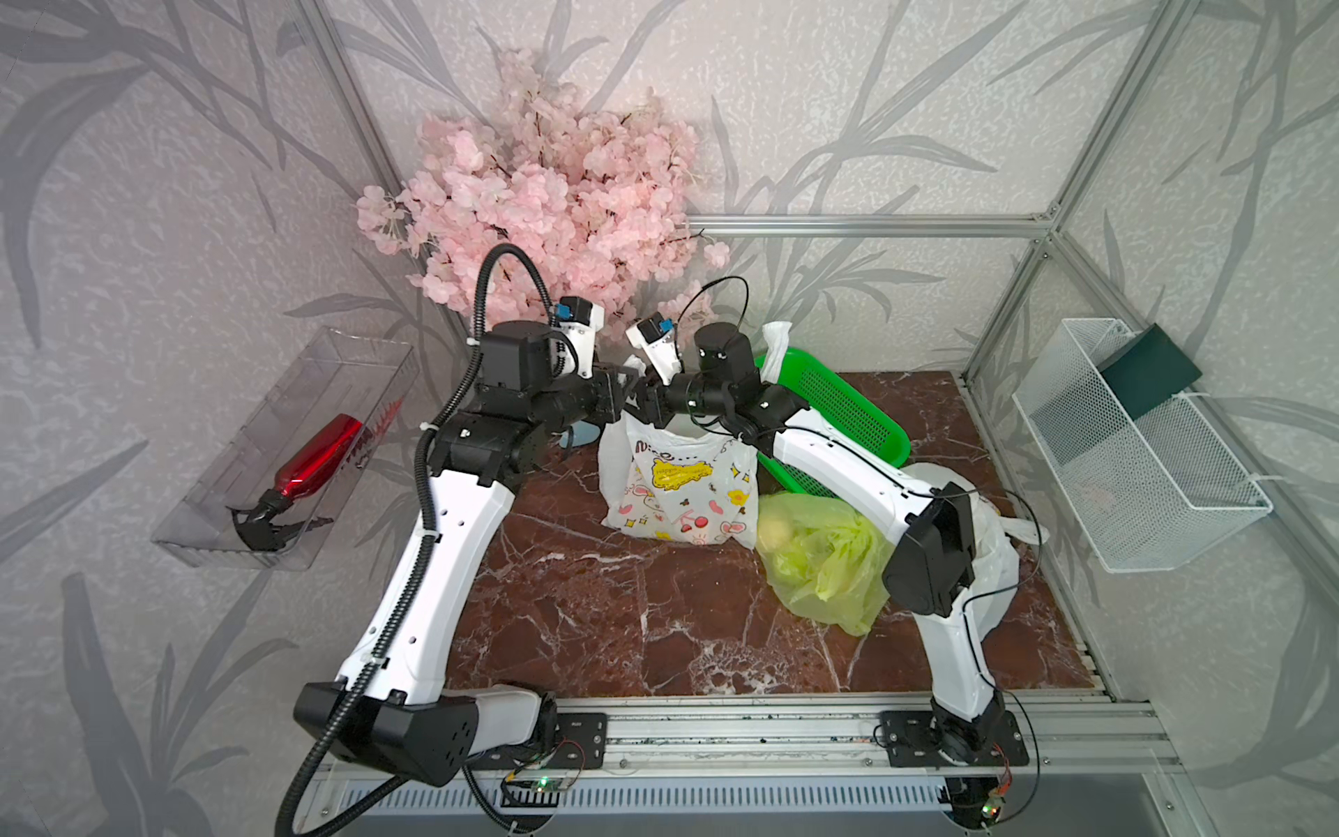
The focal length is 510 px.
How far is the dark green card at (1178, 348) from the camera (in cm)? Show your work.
Real span ≈ 9.4 cm
Edge pixels: (1155, 323), (1202, 374)
Span in pixels = √((1202 − 1155)² + (374 − 323)²) = 69 px
Depth = focal length × real span ÷ span in pixels = 510 × 9.4 ÷ 69 = 69.5 cm
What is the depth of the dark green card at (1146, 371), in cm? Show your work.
Real span ≈ 9.9 cm
Edge pixels: (1125, 344), (1168, 398)
Span in pixels = √((1168 − 1125)² + (398 − 344)²) = 69 px
Depth = focal length × real span ÷ span in pixels = 510 × 9.9 ÷ 69 = 73.2 cm
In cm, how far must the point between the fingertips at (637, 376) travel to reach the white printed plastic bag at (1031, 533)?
74.5
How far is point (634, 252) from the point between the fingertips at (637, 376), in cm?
19.7
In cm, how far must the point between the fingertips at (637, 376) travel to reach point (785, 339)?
22.7
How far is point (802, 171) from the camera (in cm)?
91.4
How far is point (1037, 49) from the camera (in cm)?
77.5
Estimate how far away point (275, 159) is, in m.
0.683
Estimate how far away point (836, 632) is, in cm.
84.3
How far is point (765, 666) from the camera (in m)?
0.822
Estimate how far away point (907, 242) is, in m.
1.025
